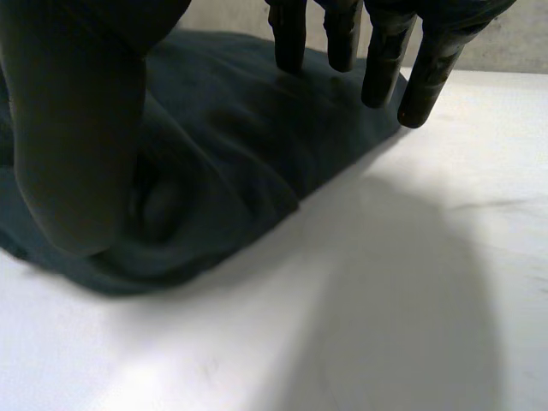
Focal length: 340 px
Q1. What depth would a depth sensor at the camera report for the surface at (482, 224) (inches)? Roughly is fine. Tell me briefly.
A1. The surface at (482, 224) sits 6 inches from the camera.

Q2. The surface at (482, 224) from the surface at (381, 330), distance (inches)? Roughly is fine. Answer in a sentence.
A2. Measured in 3D, the distance from the surface at (482, 224) to the surface at (381, 330) is 3 inches.

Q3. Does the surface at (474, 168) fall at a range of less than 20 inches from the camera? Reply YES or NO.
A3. YES

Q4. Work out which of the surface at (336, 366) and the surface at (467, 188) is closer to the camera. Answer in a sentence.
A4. Comparing the surface at (336, 366) with the surface at (467, 188), the nearer to the camera is the surface at (336, 366).

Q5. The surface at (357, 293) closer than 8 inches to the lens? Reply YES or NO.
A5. YES

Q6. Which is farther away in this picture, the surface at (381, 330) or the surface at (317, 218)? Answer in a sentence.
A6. Out of the surface at (381, 330) and the surface at (317, 218), the one further from the camera is the surface at (317, 218).

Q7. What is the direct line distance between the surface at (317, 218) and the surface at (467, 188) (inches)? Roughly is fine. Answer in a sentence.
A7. The estimated distance from the surface at (467, 188) to the surface at (317, 218) is 4 inches.

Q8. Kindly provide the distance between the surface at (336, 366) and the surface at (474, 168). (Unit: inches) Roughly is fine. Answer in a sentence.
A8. A string stretched from the surface at (336, 366) to the surface at (474, 168) would measure 7 inches.

